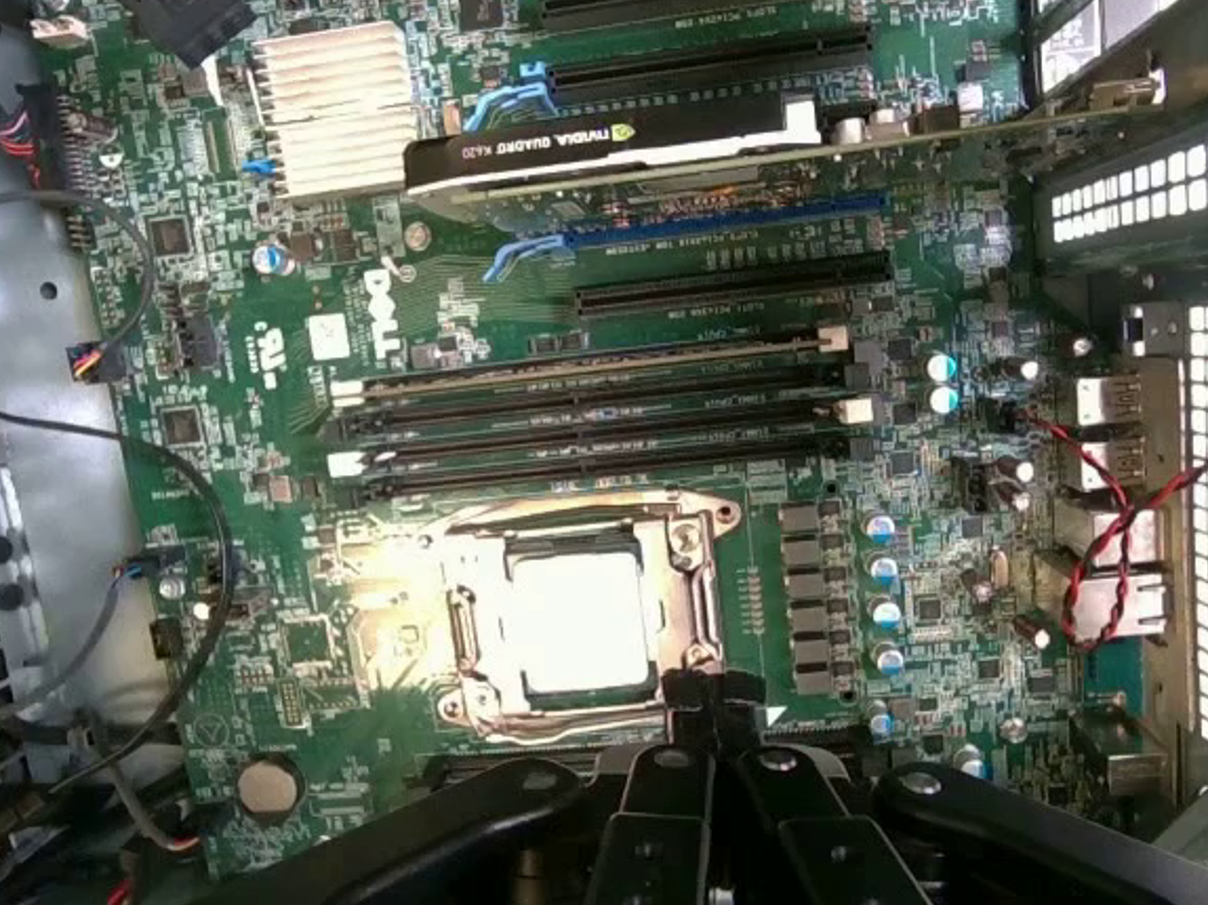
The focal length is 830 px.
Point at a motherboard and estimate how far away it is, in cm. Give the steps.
Location: (642, 436)
Opposite edges: (116, 414), (1062, 344)
Size in the image = sqrt((1062 - 116)^2 + (414 - 344)^2) = 949 px
Real size: about 29.4 cm
Distance from the camera = focal length * real size / size in the image = 830 * 29.4 / 949 = 25.7 cm
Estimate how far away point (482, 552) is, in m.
0.26
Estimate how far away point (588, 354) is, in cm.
25.1
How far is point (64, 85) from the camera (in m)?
0.25
